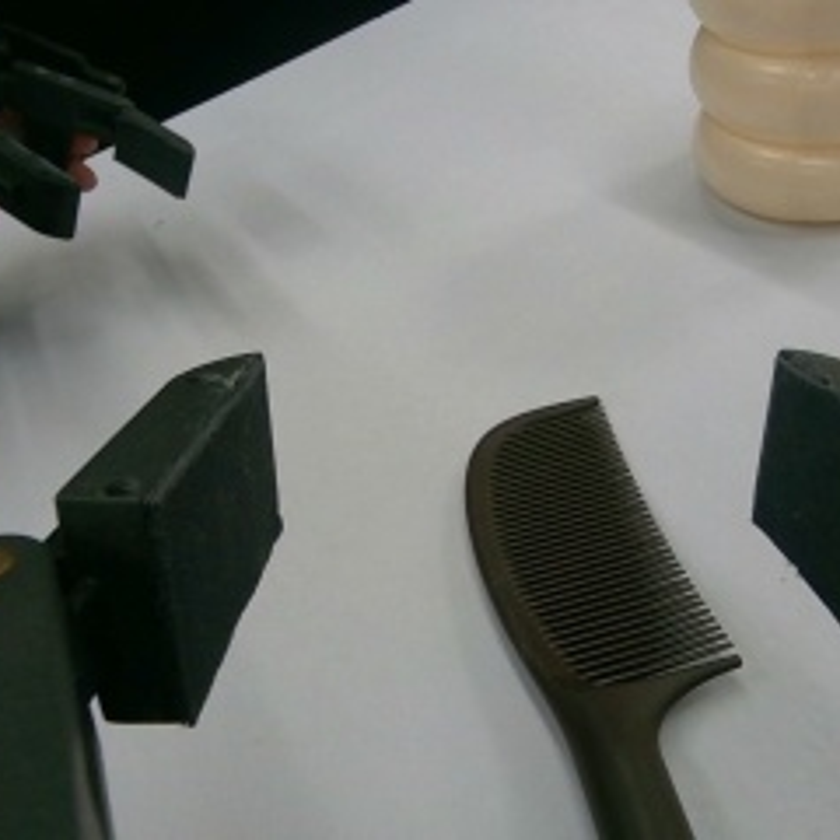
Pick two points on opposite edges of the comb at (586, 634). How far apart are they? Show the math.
True size: about 4.9 cm
Edge pixels: (524, 664), (692, 585)
Size in the image = sqrt((692 - 524)^2 + (664 - 585)^2) = 186 px
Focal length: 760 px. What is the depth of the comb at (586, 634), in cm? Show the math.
Depth = focal length * true size / size in the image = 760 * 4.9 / 186 = 20.0 cm
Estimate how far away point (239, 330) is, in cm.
33.8
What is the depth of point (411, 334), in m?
0.306
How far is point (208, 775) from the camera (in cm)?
19.8
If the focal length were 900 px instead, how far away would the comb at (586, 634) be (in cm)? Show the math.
Depth = focal length * true size / size in the image = 900 * 4.9 / 186 = 23.7 cm
